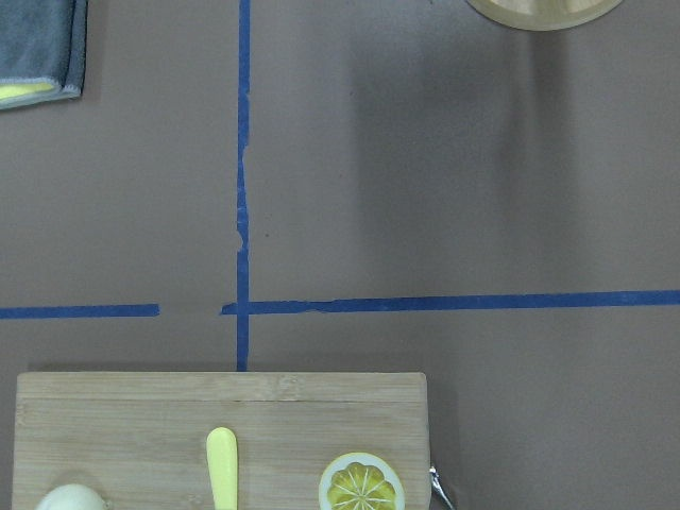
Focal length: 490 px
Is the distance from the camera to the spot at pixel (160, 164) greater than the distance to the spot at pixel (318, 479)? yes
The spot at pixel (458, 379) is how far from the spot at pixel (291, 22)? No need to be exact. Approximately 31 cm.
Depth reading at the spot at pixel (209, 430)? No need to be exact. Roughly 37 cm.
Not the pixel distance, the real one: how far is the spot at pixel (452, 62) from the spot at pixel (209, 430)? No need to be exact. Close to 33 cm.
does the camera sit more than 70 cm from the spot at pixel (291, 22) no
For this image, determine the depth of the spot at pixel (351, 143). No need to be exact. It's roughly 39 cm from the lens.
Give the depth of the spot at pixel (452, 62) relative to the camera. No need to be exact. It's roughly 38 cm from the lens.
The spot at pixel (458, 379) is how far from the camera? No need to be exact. Close to 35 cm.
